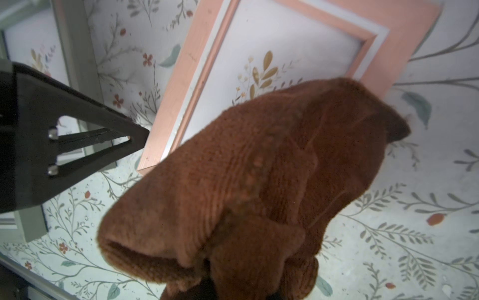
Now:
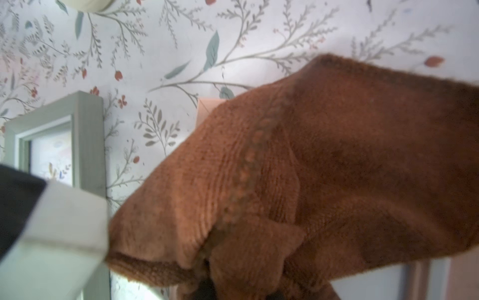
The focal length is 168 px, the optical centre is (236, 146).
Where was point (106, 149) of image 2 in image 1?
[91, 28]
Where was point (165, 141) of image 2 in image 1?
[149, 8]
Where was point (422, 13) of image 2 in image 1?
out of view
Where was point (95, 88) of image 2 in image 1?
out of view
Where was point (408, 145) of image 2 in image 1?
out of view
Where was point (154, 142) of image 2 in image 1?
[139, 11]
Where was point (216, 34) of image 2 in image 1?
out of view
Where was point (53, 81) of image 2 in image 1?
out of view
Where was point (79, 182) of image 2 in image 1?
[71, 50]
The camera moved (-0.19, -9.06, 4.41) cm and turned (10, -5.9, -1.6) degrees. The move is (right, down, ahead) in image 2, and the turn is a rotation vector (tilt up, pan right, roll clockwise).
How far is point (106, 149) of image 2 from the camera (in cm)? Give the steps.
In image 1: (91, 28)
Lens distortion: small, but non-square pixels can throw off triangulation
Depth ≈ 16.8 cm
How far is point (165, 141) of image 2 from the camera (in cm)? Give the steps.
In image 1: (149, 8)
Lens distortion: small, but non-square pixels can throw off triangulation
Depth ≈ 14.2 cm
